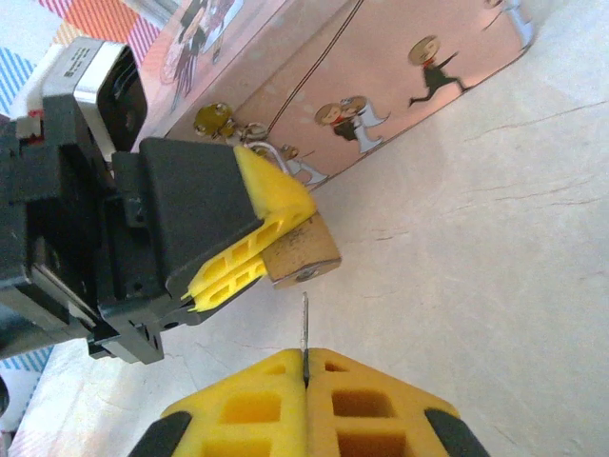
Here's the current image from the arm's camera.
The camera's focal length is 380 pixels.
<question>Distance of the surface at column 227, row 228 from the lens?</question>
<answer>0.123 m.</answer>
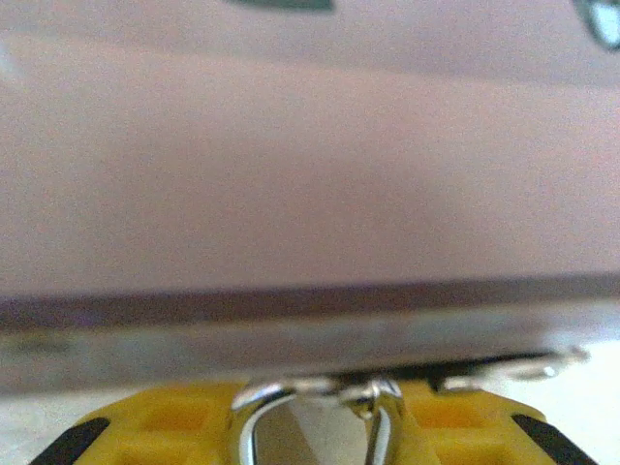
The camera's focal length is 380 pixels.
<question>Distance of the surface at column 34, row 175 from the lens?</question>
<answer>0.094 m.</answer>
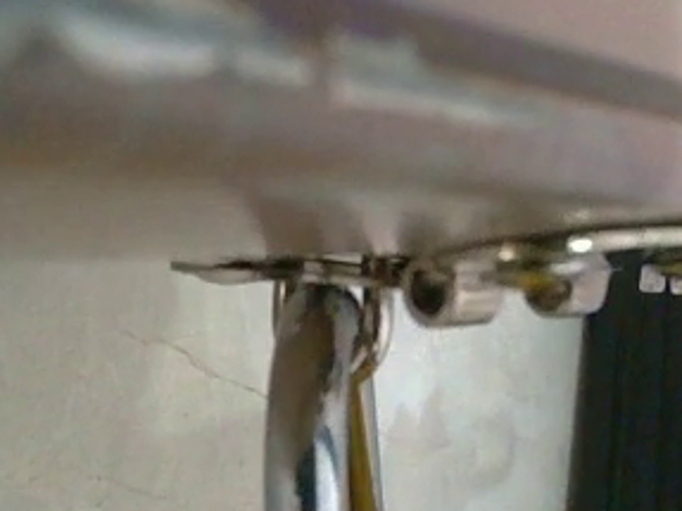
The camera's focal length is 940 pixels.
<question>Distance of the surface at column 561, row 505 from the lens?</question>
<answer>0.378 m.</answer>
